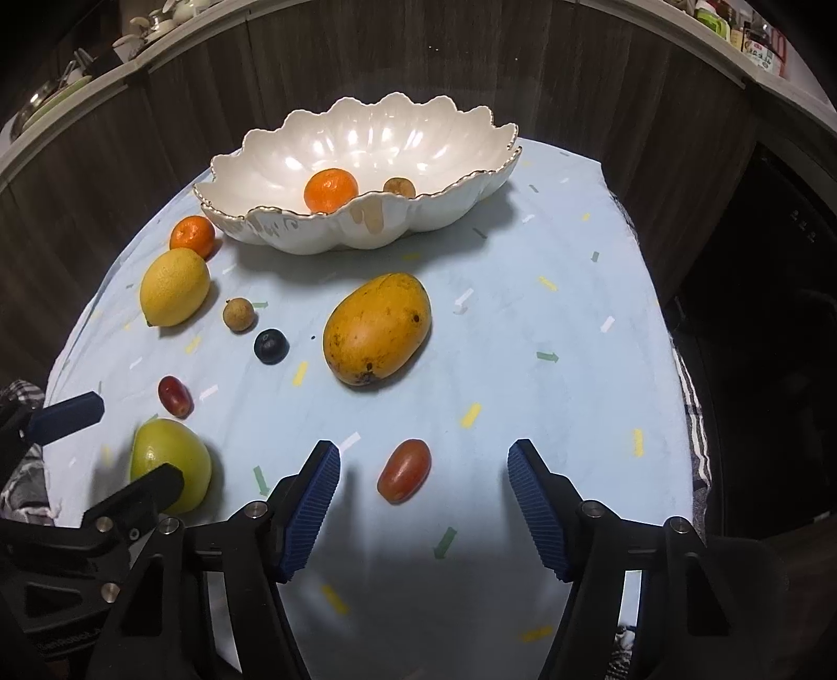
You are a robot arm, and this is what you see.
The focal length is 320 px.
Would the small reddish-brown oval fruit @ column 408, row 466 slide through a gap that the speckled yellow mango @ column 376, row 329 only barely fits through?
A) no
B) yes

B

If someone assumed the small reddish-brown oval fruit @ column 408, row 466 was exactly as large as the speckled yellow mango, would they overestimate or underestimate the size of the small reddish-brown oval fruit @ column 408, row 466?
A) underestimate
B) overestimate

B

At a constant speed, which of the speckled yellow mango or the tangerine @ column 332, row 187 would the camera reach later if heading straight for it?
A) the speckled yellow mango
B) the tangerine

B

